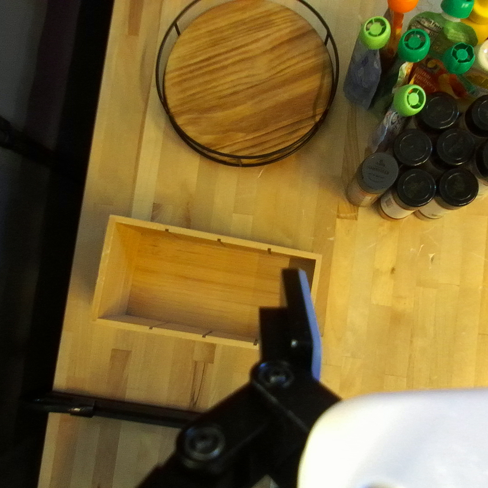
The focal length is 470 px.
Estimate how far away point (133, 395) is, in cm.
63.7
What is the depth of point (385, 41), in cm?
50.6
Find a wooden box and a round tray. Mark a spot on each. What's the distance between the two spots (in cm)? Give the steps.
Wooden box: at (189, 280), depth ≈ 63.9 cm
Round tray: at (246, 67), depth ≈ 64.2 cm
Gap across the image ≈ 29.9 cm
Depth gap = 64.2 − 63.9 = 0.3 cm
Distance = √(gap across the image² + depth gap²) = √(29.9² + 0.3²) = 29.9 cm
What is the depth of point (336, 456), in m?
0.07
